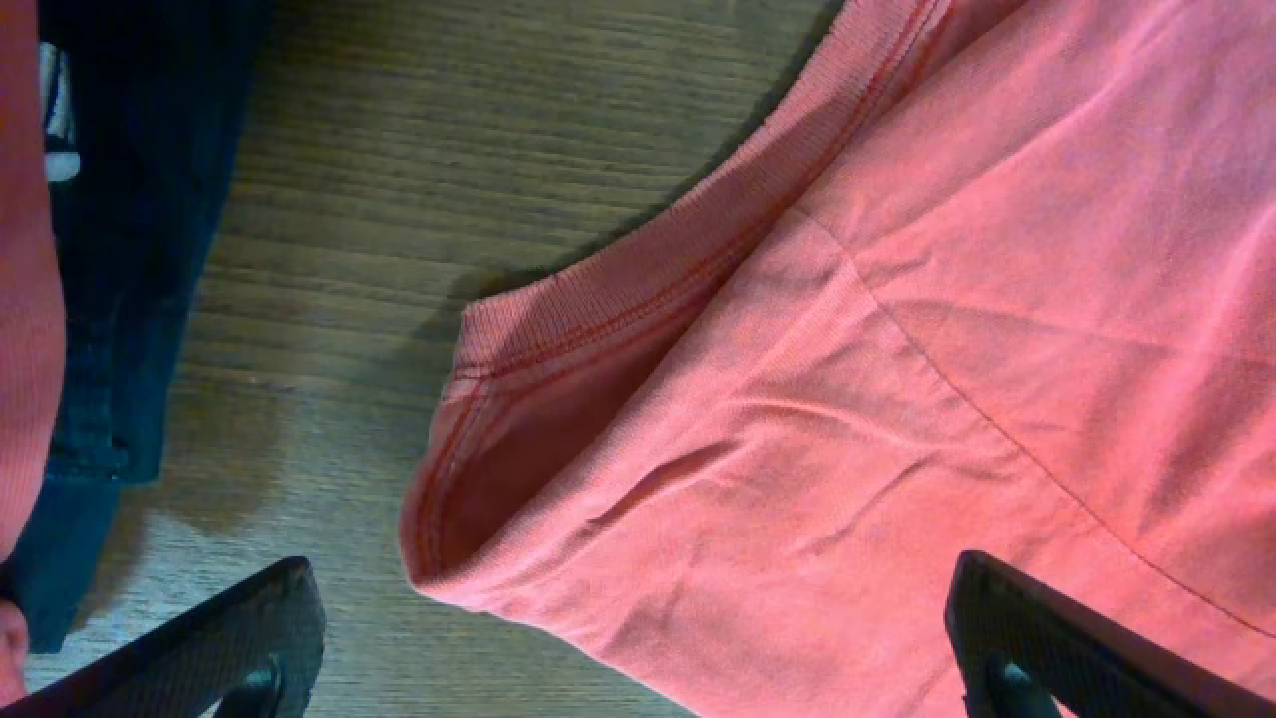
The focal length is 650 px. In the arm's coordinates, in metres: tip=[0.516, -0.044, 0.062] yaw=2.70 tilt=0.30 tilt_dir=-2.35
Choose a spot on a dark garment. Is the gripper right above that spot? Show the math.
Dark garment: at (156, 50)
Going straight down, the gripper lands at: (608, 458)
Error right in the image ≈ -0.080 m
Error up in the image ≈ 0.083 m
Image right, in the arm's axes = (cos(yaw), sin(yaw)) = (cos(2.70), sin(2.70)) = (-0.904, 0.427)
Image up, in the arm's axes = (-sin(yaw), cos(yaw)) = (-0.427, -0.904)
Move = error right × image right + error up × image up = -0.080 × (-0.904, 0.427) + 0.083 × (-0.427, -0.904) = (0.037, -0.109) m
Goal = tip + move = (0.516, -0.044) + (0.037, -0.109) = (0.553, -0.153) m
Distance to move = √(0.037² + (-0.109)²) = 0.115 m
Lined up (within 0.02 m)? 0.115 ≥ 0.02, so no
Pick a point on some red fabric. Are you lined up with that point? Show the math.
Red fabric: at (914, 358)
Going straight down, the gripper lands at: (608, 458)
Error right in the image ≈ 0.077 m
Error up in the image ≈ 0.023 m
Image right, in the arm's axes = (cos(yaw), sin(yaw)) = (cos(2.70), sin(2.70)) = (-0.904, 0.427)
Image up, in the arm's axes = (-sin(yaw), cos(yaw)) = (-0.427, -0.904)
Move = error right × image right + error up × image up = 0.077 × (-0.904, 0.427) + 0.023 × (-0.427, -0.904) = (-0.079, 0.012) m
Goal = tip + move = (0.516, -0.044) + (-0.079, 0.012) = (0.437, -0.032) m
Distance to move = √((-0.079)² + 0.012²) = 0.080 m
Lined up (within 0.02 m)? 0.080 ≥ 0.02, so no
